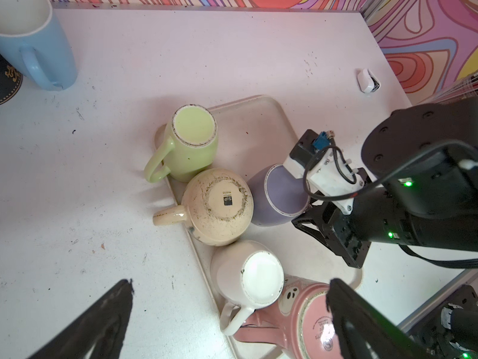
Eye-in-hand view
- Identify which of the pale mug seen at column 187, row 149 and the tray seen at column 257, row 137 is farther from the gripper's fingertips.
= tray
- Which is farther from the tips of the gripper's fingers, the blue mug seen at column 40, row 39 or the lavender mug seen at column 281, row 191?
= blue mug
